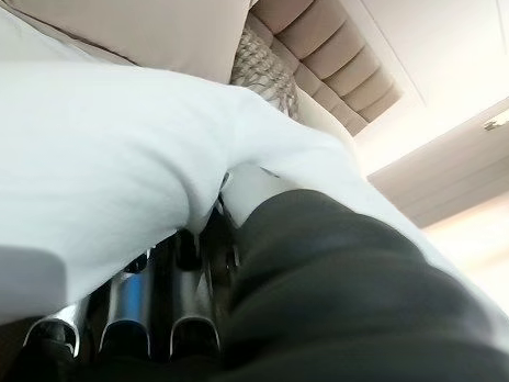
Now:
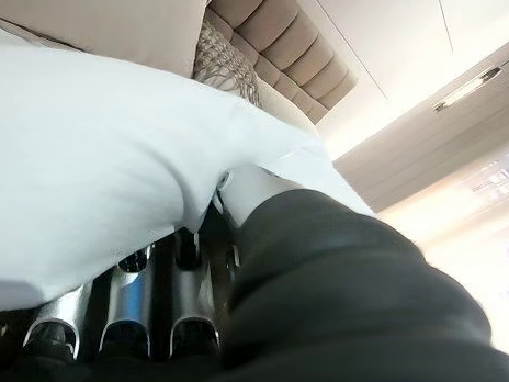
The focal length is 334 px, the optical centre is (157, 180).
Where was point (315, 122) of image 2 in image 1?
[353, 134]
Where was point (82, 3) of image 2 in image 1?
[121, 5]
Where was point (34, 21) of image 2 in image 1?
[70, 22]
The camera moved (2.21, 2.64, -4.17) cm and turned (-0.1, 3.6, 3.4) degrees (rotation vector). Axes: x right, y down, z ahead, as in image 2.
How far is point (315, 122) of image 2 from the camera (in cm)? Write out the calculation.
Same point in image 1: (353, 134)
Lens distortion: small
With the camera's turn undone = (353, 134) rotated by (0.1, -3.6, -3.4) degrees = (323, 124)
Disparity in x = 323 - 315 = 8 px, too small to triangulate
Depth: about 177.8 cm
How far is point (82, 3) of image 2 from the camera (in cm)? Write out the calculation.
Same point in image 1: (121, 5)
Lens distortion: small
With the camera's turn undone = (121, 5) rotated by (0.1, -3.6, -3.4) degrees = (89, 6)
Disparity in x = 89 - 82 = 7 px, too small to triangulate
Depth: about 67.2 cm
